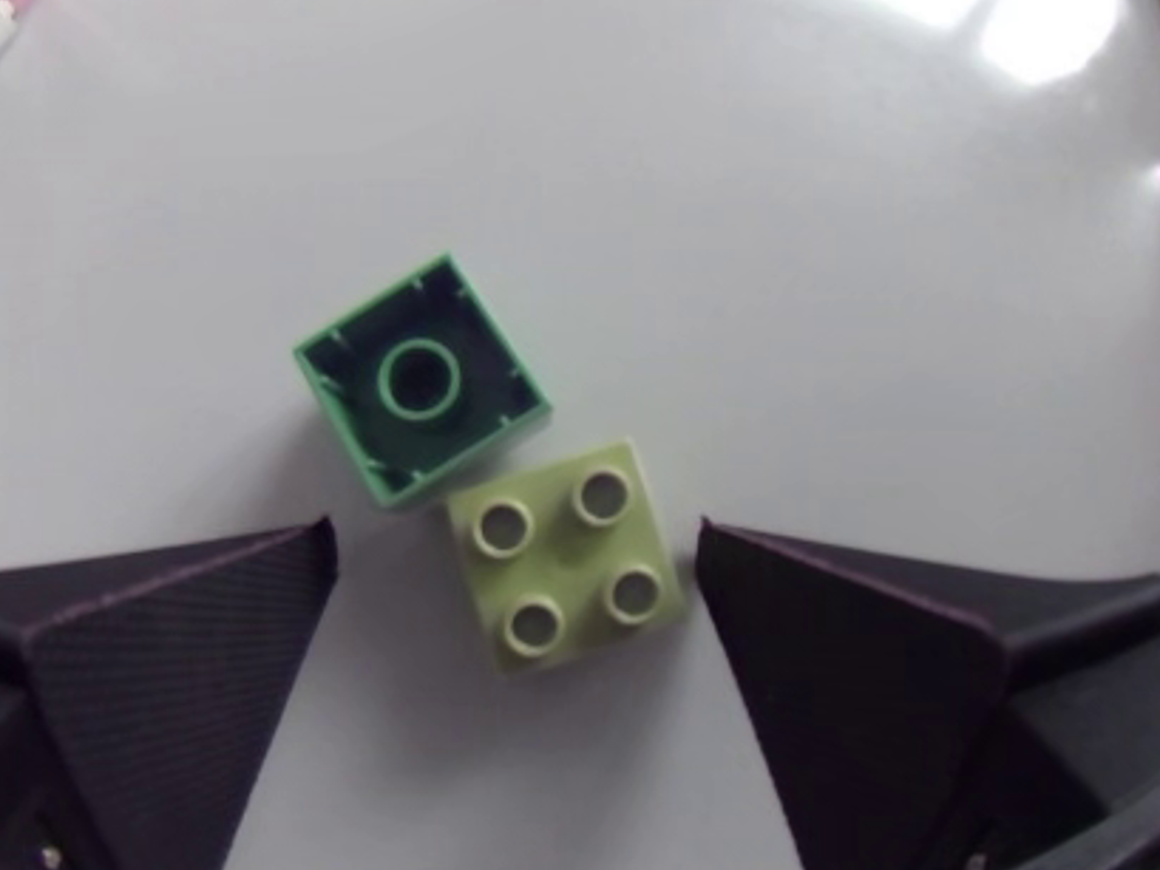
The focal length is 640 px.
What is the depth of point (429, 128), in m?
0.14
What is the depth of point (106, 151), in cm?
14.2
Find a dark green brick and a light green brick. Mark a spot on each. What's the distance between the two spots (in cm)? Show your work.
Dark green brick: pixel (424, 378), depth ≈ 10.8 cm
Light green brick: pixel (568, 559), depth ≈ 9.6 cm
Offset in the image plane ≈ 3.7 cm
Depth offset = 10.8 - 9.6 = 1.2 cm
Straight-line distance = √(offset in the image plane² + depth offset²) = √(3.7² + 1.2²) = 3.9 cm
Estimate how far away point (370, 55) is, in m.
0.14
